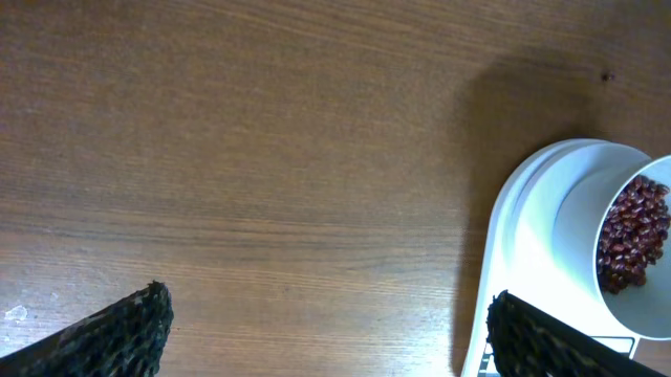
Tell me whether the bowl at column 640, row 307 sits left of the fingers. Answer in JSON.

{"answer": false}

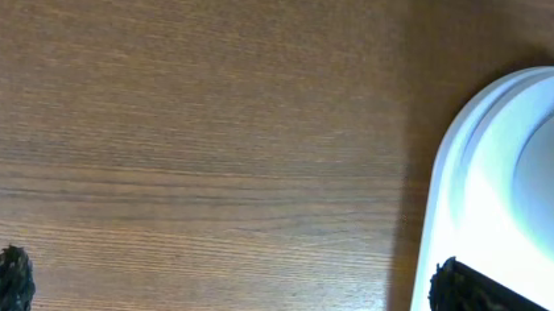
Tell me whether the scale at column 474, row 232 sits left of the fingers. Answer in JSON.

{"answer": false}

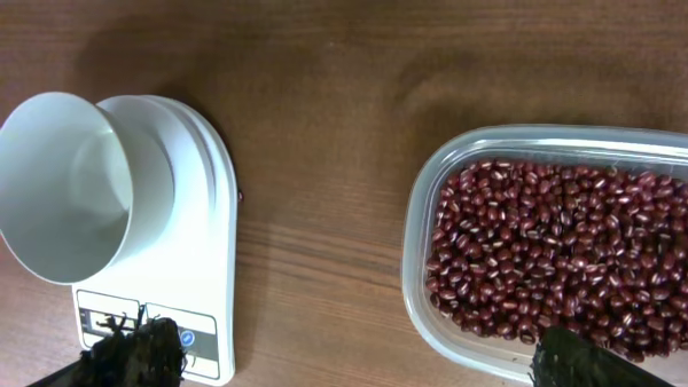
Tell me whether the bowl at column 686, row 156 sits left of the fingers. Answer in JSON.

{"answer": false}

